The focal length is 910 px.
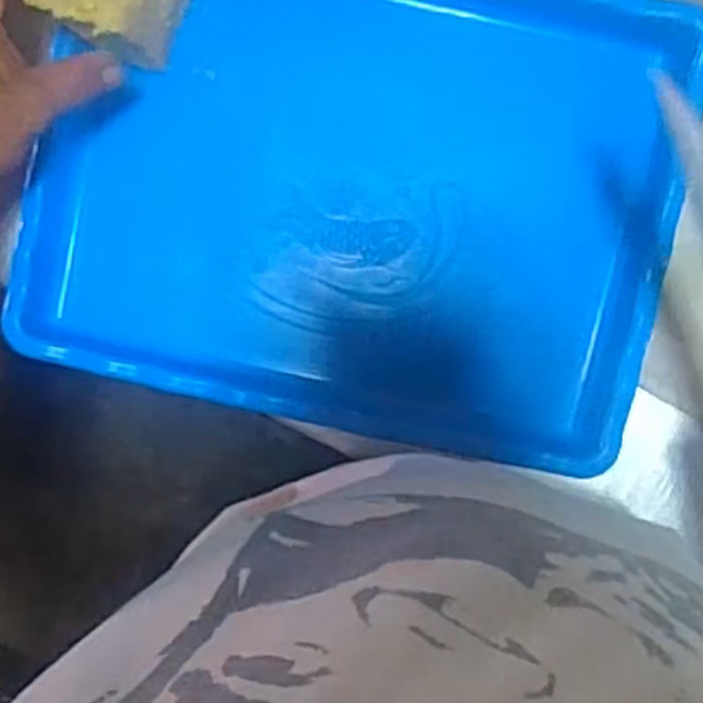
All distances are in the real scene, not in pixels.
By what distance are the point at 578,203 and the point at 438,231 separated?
0.086 m

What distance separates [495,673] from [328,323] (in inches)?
13.40

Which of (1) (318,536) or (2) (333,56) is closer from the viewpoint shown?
(1) (318,536)

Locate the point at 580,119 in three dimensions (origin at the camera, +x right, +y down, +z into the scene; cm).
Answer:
(13.7, -13.8, 56.2)

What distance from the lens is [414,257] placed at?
0.583m

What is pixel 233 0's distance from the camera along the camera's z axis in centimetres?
55.9

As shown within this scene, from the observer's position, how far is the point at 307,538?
0.356 m

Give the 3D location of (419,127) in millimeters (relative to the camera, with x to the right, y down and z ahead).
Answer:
(41, -137, 573)

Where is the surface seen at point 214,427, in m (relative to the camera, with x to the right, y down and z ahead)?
(-0.227, 0.127, 1.493)

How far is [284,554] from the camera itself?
13.56 inches

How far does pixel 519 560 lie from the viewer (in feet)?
1.116

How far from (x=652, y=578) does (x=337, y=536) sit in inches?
4.88

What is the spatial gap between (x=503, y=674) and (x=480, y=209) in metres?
0.359

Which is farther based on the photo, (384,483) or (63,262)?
(63,262)

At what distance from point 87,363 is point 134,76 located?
0.178 meters

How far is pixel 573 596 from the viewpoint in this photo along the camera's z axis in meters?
0.330

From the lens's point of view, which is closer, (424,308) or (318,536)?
(318,536)

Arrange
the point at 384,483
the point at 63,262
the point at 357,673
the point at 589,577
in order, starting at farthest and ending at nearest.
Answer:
the point at 63,262
the point at 384,483
the point at 589,577
the point at 357,673

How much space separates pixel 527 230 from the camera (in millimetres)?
574

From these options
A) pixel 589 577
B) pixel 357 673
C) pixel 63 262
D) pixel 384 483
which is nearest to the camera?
pixel 357 673

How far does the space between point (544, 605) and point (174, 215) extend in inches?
14.32

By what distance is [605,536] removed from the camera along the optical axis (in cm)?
37.9

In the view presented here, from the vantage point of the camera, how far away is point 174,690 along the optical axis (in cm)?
25.6
